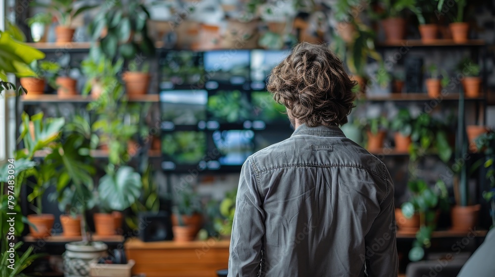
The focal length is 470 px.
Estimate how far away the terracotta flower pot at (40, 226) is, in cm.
387.5
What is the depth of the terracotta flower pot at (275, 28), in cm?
425.4
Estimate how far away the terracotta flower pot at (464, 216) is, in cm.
389.8
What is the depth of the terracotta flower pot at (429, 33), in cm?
403.1
